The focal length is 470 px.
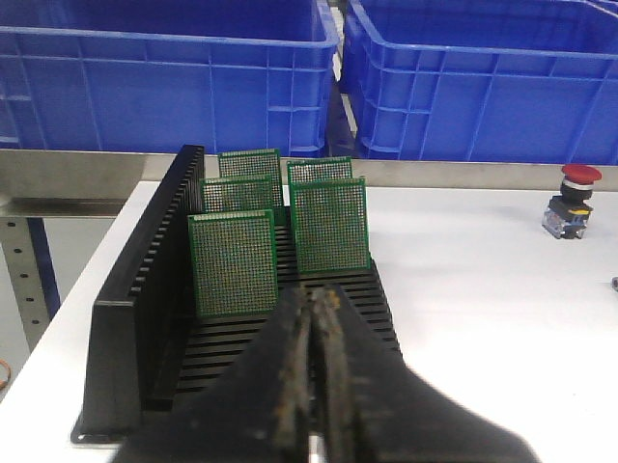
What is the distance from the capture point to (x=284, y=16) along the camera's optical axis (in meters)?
0.788

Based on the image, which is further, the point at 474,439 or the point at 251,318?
the point at 251,318

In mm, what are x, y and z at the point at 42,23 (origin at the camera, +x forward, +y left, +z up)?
(692, 387, 271)

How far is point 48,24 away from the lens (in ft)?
2.322

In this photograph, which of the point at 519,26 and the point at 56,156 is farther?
the point at 519,26

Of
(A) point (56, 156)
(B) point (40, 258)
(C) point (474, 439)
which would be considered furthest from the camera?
(B) point (40, 258)

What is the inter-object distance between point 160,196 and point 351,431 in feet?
1.011

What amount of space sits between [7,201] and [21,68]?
18.4 centimetres

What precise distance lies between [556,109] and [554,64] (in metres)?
0.063

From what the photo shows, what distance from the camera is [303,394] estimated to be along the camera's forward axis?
0.089m

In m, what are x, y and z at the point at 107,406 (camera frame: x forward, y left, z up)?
(0.267, 0.113, -0.110)

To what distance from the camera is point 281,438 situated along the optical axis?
0.060m

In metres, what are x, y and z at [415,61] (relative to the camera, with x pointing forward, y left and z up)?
(0.542, -0.121, 0.170)

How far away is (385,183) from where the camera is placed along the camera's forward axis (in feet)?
2.053

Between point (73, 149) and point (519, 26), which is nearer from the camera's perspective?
point (73, 149)

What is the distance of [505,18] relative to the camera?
819 millimetres

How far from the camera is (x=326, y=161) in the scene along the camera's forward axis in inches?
17.00

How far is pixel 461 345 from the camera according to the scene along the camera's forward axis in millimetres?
365

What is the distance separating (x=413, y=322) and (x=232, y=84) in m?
0.334

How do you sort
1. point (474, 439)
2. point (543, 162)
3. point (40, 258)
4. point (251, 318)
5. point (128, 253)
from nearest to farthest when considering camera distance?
point (474, 439)
point (128, 253)
point (251, 318)
point (543, 162)
point (40, 258)

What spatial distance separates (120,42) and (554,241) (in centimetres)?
51.3

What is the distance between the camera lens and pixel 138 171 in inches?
23.33

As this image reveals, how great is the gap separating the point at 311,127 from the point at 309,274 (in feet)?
0.832
